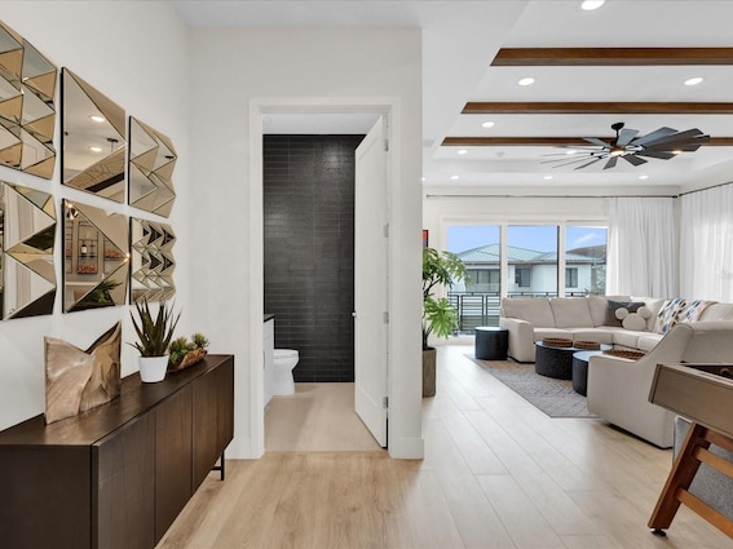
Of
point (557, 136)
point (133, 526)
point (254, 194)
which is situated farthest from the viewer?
point (557, 136)

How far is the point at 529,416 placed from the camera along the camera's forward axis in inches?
158

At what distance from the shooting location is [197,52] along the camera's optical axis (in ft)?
10.0

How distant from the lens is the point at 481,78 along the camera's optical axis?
381 cm

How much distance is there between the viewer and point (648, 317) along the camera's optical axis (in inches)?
263

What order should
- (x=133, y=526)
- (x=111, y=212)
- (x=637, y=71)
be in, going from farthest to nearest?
1. (x=637, y=71)
2. (x=111, y=212)
3. (x=133, y=526)

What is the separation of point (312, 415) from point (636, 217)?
22.7 ft

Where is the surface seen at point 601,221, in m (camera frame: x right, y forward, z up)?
(4.08, 8.37, 0.92)

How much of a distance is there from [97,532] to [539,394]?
167 inches

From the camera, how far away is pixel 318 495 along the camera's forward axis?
252 cm

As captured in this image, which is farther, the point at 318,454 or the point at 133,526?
the point at 318,454

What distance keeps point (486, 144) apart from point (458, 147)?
37cm

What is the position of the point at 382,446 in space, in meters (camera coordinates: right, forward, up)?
(0.10, 3.21, -1.16)

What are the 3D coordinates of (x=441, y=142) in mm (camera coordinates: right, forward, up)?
(892, 5706, 1574)

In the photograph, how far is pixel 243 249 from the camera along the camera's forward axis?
10.0 ft

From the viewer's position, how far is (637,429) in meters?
3.43

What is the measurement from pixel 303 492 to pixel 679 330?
258 centimetres

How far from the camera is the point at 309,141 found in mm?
5159

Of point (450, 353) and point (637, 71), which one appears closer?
point (637, 71)

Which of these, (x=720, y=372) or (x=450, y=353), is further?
(x=450, y=353)

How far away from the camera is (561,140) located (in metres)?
6.05

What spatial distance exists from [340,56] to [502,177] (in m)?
5.05

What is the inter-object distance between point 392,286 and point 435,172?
457cm
